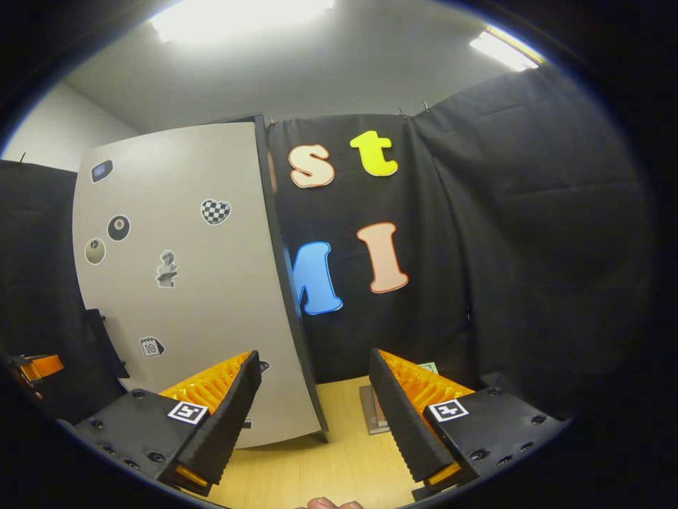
### How much more distant from the viewpoint is point (372, 149) than point (409, 419)?
Options: 87.0 cm | 178.8 cm | 42.4 cm | 367.2 cm
87.0 cm

### How much more distant from the viewpoint is point (328, 153) than point (450, 397)?
Options: 152.5 cm | 46.5 cm | 84.2 cm | 25.7 cm
84.2 cm

### What is the depth value of point (355, 109)?
Options: 55.5 cm | 100.4 cm
100.4 cm

### What's the length of the vector from point (328, 153) to point (450, 397)?
Options: 151.2 cm | 221.5 cm | 324.5 cm | 103.2 cm
103.2 cm

### What's the camera's distance to point (305, 223)?
Options: 44.6 cm | 90.4 cm
90.4 cm

### Give the depth of point (322, 158) relative to the camera.
Options: 161.9 cm | 91.1 cm | 51.2 cm | 28.8 cm
91.1 cm

